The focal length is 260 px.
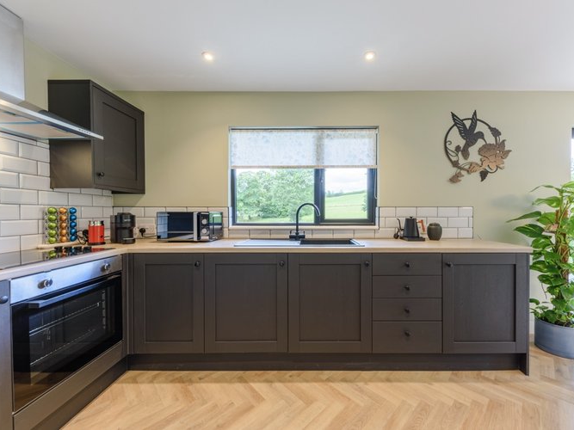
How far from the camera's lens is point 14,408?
49.6 inches

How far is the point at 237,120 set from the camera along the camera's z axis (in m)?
2.58

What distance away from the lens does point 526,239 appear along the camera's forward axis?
248 centimetres

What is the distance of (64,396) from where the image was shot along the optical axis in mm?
1499

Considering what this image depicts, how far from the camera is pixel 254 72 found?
7.29ft

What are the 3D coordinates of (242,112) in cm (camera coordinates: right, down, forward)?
(-43, -100, 258)

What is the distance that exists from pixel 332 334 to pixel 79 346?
5.25ft

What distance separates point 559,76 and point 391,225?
1867 mm

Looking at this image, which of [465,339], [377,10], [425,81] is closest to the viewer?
[377,10]

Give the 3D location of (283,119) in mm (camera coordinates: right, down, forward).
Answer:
(-27, -924, 2563)

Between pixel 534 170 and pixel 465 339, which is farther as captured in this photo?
pixel 534 170

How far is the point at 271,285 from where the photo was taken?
1946 millimetres

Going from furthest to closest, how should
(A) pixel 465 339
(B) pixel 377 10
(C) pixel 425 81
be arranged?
1. (C) pixel 425 81
2. (A) pixel 465 339
3. (B) pixel 377 10

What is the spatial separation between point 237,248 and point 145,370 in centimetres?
117

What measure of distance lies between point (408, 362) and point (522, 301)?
3.08 feet

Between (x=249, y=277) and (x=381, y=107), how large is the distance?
200 centimetres

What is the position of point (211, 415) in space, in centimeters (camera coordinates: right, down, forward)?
(-45, 119, 159)

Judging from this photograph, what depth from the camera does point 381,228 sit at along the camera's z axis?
8.25ft

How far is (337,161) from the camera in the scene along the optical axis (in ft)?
8.44

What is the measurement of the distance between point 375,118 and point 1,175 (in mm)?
2821

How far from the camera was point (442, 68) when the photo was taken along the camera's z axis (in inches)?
82.2

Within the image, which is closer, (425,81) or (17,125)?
(17,125)

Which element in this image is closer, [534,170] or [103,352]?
[103,352]
